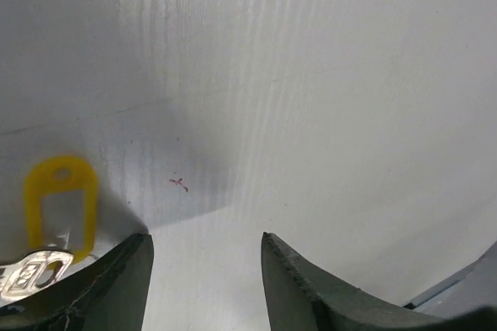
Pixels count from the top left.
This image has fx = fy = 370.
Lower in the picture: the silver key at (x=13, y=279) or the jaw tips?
The silver key at (x=13, y=279)

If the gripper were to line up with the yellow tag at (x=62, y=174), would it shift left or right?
Left

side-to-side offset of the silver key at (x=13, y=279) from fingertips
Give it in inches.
Left: 2.7 in

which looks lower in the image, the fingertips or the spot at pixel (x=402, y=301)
The spot at pixel (x=402, y=301)

